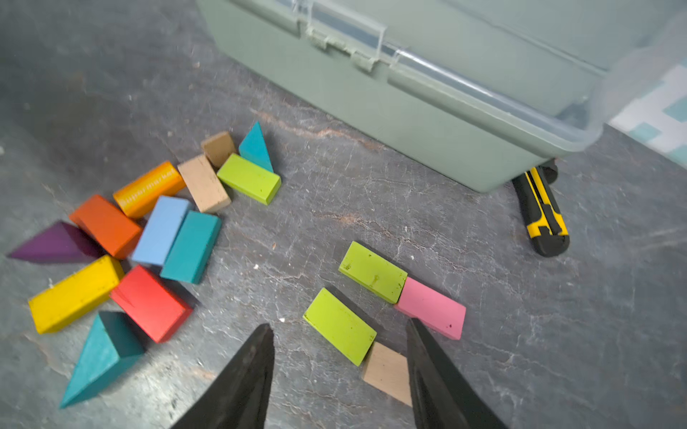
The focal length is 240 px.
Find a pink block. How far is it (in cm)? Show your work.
Position in the image: (420, 302)
Edge pixels: (401, 292), (462, 325)
Apparent size = sqrt((462 - 401)^2 + (325 - 292)^2) = 69 px
Real size: about 6.0 cm
Distance from the camera = focal length * real size / apparent size = 240 * 6.0 / 69 = 20.9 cm
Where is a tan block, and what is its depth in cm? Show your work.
Position in the image: (204, 185)
Edge pixels: (191, 159), (217, 210)
Apparent size = sqrt((217 - 191)^2 + (210 - 159)^2) = 57 px
Real size: about 6.3 cm
Distance from the camera = focal length * real size / apparent size = 240 * 6.3 / 57 = 26.5 cm
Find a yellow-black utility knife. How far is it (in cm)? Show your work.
Position in the image: (542, 218)
Edge pixels: (524, 220), (557, 206)
Apparent size = sqrt((557 - 524)^2 + (220 - 206)^2) = 36 px
Real size: about 4.2 cm
Distance from the camera = focal length * real size / apparent size = 240 * 4.2 / 36 = 28.0 cm
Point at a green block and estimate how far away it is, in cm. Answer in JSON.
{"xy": [344, 329], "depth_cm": 20.8}
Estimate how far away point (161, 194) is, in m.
0.245
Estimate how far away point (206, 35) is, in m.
0.358
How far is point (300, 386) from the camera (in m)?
0.201
